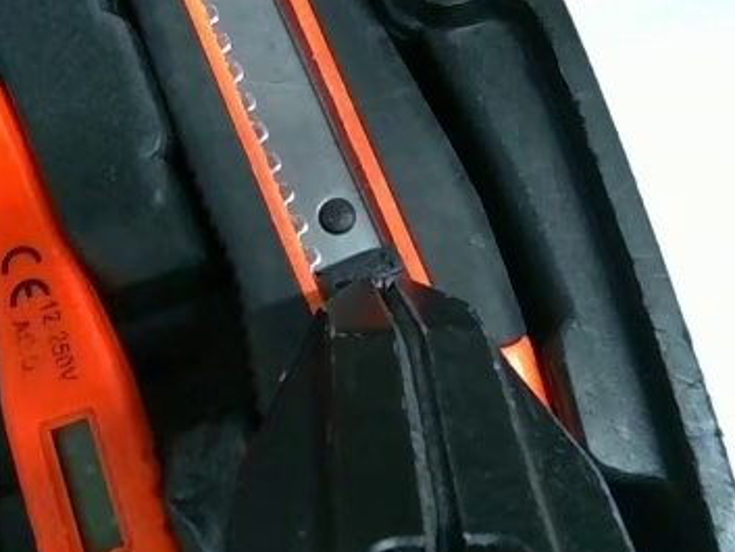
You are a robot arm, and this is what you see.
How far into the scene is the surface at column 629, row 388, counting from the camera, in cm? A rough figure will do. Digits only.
10
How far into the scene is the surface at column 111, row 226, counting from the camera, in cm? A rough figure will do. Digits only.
11
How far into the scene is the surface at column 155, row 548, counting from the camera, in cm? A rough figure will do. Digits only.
10
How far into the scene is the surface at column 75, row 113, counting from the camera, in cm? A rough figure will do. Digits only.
11
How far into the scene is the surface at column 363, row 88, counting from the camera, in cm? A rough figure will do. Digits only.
11
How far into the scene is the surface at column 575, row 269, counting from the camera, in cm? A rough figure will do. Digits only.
10
